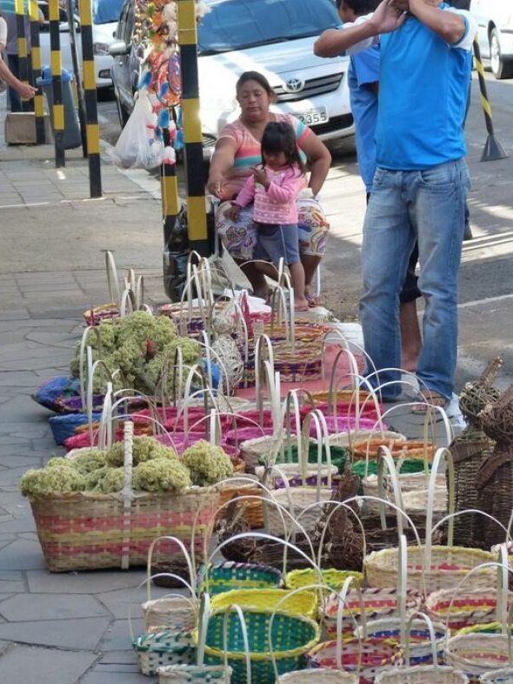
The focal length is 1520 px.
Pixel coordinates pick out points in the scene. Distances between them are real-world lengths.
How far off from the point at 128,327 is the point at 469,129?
11697 millimetres

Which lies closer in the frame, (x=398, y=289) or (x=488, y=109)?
(x=398, y=289)

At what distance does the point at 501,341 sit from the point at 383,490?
3.86 metres

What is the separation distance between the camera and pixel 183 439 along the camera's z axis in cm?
616

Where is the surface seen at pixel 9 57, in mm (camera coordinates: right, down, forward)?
(-4192, -4828, 25877)

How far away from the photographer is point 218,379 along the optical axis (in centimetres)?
716

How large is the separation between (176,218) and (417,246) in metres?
2.37

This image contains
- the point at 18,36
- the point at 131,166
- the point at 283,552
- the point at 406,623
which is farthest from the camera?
the point at 18,36

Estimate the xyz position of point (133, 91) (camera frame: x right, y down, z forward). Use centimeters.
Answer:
(-142, -288, 1751)

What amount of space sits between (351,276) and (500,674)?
23.6ft

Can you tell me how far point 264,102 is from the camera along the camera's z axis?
9.31m

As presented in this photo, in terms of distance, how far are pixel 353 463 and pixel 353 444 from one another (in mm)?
94

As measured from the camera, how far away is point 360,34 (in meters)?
6.65

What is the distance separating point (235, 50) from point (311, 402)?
431 inches

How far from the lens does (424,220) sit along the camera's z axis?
684 centimetres

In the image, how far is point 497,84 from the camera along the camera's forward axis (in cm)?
2188

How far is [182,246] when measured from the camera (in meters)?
9.51

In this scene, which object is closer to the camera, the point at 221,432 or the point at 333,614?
the point at 333,614

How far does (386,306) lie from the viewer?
7059mm

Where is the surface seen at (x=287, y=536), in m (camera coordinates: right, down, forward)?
(0.10, 0.61, 4.77)

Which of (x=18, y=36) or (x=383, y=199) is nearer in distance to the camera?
(x=383, y=199)

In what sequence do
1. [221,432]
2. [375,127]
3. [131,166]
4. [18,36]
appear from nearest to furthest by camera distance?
[221,432], [375,127], [131,166], [18,36]

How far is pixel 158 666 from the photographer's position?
167 inches
